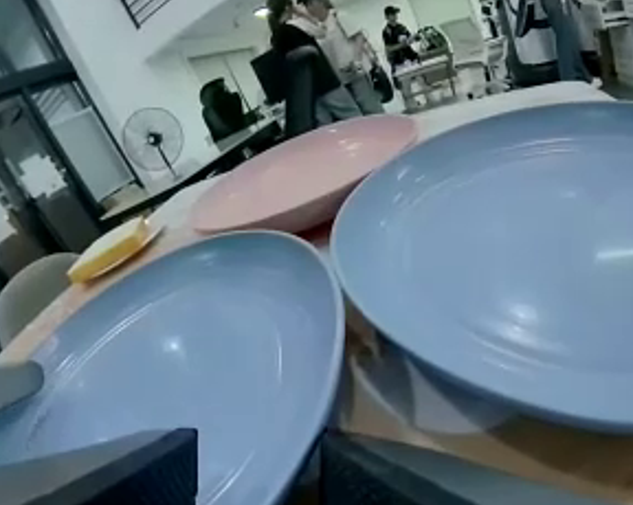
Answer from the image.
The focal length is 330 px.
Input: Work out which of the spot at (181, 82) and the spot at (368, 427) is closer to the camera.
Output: The spot at (368, 427)
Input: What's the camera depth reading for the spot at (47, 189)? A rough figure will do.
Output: 3197 mm
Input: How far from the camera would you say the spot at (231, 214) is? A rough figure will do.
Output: 349 mm
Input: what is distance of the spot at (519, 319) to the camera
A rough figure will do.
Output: 131 mm
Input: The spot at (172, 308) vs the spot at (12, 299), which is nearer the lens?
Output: The spot at (172, 308)
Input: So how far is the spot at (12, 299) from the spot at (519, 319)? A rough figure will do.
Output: 868 mm
